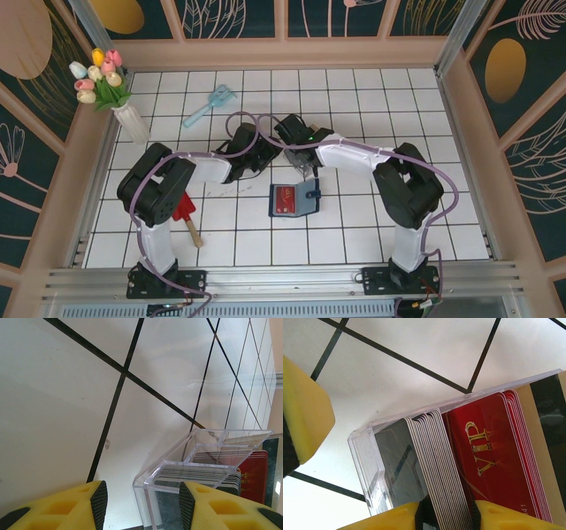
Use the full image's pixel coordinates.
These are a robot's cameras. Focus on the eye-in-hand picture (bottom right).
Query: How far must the arm move sideways so the gripper is aligned with the credit cards at (x=434, y=462)? Use millimetres.
Result: left 6 millimetres
Query: What is the depth value of the credit cards at (x=434, y=462)? Use millimetres.
Result: about 92 millimetres
Query: What up/down adjustment of the end effector, in its own frame, centers it on the credit cards at (x=434, y=462)? Use millimetres.
Result: up 22 millimetres
